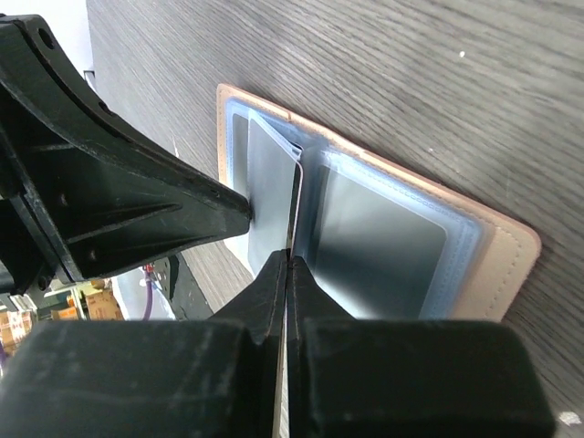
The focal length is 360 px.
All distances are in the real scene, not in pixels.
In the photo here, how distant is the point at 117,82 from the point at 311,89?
1.155 ft

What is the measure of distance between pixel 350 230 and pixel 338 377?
103 millimetres

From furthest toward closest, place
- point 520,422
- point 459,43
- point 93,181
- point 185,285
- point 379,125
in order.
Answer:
point 185,285 > point 93,181 > point 379,125 > point 459,43 > point 520,422

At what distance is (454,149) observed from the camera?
0.097m

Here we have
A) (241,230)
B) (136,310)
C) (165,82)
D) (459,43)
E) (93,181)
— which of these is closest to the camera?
(459,43)

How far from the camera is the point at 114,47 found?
379 mm

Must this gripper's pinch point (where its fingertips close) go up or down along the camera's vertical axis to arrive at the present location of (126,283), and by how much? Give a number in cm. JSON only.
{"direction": "down", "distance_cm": 10.3}

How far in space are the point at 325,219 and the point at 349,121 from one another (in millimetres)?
39

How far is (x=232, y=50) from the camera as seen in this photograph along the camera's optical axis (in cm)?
18.3

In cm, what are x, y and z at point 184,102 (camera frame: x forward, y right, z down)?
(25.1, -7.7, -8.2)

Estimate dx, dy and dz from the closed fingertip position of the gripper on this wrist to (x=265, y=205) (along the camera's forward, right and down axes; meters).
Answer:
(0.021, -0.011, -0.024)

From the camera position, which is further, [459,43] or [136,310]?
[136,310]

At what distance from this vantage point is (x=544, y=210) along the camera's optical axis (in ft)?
0.272

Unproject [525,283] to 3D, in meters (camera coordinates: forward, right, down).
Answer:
(0.090, 0.059, 0.016)

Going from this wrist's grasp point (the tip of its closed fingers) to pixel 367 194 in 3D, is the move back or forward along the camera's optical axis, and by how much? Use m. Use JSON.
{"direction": "back", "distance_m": 0.027}

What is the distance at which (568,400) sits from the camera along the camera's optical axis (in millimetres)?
88

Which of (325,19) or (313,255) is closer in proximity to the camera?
(325,19)

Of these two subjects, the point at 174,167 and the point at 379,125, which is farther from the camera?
the point at 174,167

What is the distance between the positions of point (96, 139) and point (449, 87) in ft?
0.397

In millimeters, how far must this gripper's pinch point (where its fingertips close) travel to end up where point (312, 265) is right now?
13

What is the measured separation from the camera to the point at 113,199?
152mm

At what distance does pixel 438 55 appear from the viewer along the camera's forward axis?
9.5 cm

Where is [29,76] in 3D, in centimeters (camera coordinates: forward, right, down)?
(11.6, -8.7, -4.7)

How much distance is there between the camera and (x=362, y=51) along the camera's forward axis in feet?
0.380

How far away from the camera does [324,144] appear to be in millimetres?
136

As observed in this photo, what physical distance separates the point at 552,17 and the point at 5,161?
6.31 inches
